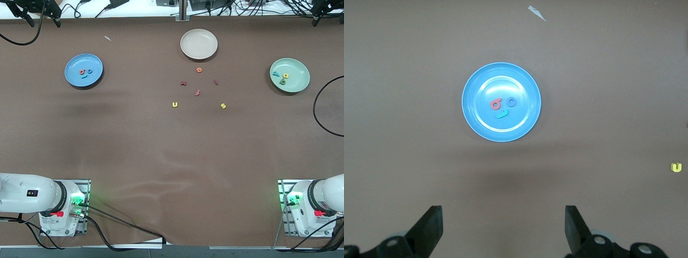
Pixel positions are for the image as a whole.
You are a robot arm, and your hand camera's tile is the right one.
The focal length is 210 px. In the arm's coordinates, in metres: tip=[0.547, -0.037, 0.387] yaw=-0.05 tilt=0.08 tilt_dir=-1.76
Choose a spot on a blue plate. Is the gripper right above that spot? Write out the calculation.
Blue plate: pixel (478, 115)
Going straight down, the gripper lands at: (515, 131)
Gap right in the picture ≈ -0.094 m
Gap up in the picture ≈ 0.041 m
Picture right, in the arm's axes = (cos(yaw), sin(yaw)) = (cos(-0.05), sin(-0.05)) = (0.999, -0.050)
Picture up, in the arm's axes = (-sin(yaw), cos(yaw)) = (0.050, 0.999)
Move = gap right * picture right + gap up * picture up = -0.094 * (0.999, -0.050) + 0.041 * (0.050, 0.999) = (-0.092, 0.046) m
Goal = tip + move = (0.547, -0.037) + (-0.092, 0.046) = (0.455, 0.009) m
Distance to move = sqrt((-0.092)^2 + 0.046^2) = 0.103 m
Lined up (within 0.02 m)? 0.103 >= 0.02, so no
